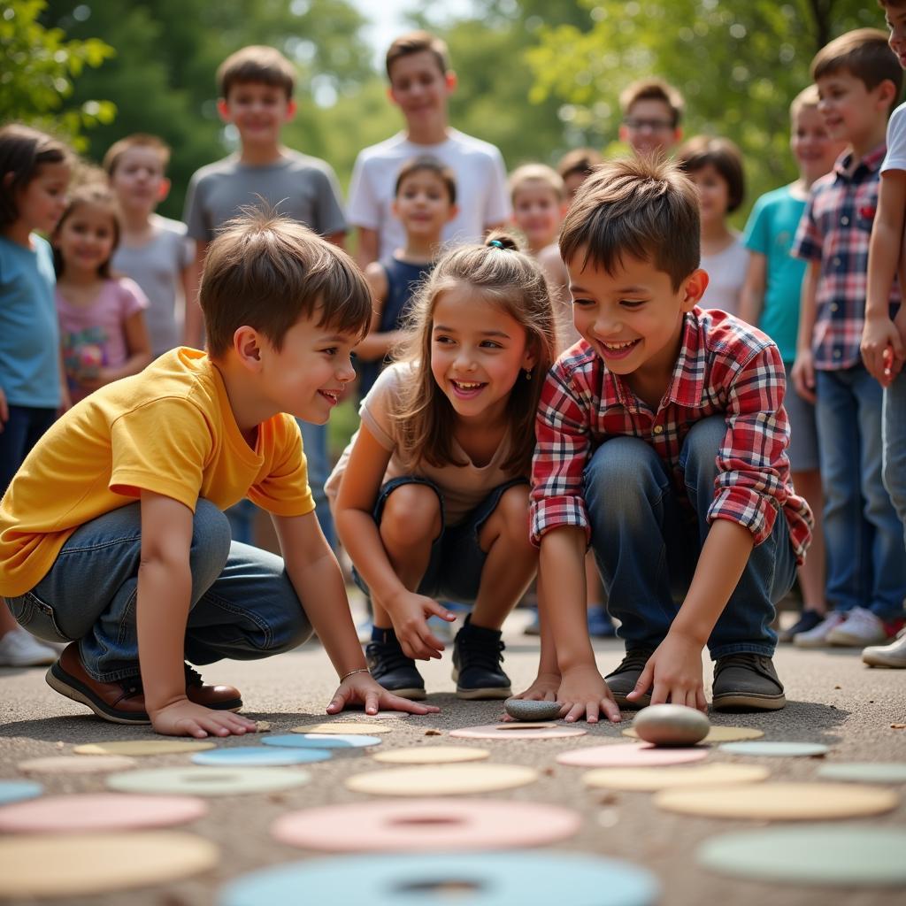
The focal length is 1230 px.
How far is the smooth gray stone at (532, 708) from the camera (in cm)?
238.3
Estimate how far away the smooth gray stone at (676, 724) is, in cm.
199.9
